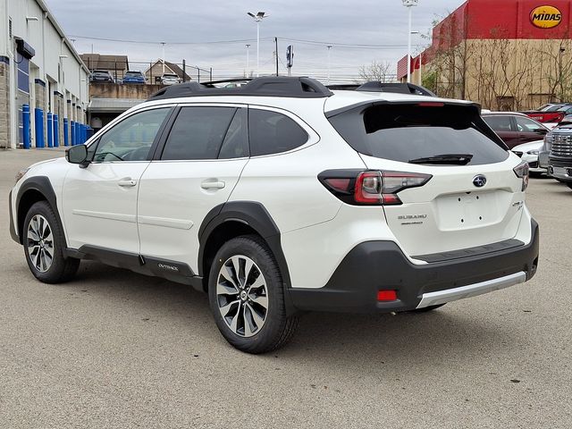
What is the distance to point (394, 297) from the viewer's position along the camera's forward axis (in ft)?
12.4

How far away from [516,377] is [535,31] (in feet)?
154

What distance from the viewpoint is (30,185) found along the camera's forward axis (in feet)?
20.5

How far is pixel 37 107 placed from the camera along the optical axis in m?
37.5

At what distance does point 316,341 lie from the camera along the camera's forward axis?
4.65 metres

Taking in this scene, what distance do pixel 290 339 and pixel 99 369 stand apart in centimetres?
120

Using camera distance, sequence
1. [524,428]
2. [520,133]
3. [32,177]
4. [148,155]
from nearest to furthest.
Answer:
1. [524,428]
2. [148,155]
3. [32,177]
4. [520,133]

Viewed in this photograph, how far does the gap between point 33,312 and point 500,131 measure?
1797cm

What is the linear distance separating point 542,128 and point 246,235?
18118mm

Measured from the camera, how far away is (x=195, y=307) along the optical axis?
5539mm

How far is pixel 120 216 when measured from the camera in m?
5.27

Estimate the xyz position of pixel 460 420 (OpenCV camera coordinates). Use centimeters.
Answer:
(89, 105, 340)

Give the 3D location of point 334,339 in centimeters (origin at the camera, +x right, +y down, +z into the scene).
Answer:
(34, 88, 472)

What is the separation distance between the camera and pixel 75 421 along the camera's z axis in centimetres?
334

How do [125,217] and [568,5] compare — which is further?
[568,5]

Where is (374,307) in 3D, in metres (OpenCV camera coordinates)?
(0.50, 0.52, 3.77)

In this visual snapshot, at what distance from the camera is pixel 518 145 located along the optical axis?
64.4 feet

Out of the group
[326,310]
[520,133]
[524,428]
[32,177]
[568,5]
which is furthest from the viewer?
[568,5]

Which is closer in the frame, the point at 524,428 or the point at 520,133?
the point at 524,428

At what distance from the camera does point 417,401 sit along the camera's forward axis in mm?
3637

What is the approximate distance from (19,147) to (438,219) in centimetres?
3120

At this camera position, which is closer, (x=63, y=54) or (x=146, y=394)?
(x=146, y=394)

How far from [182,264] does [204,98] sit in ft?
4.09
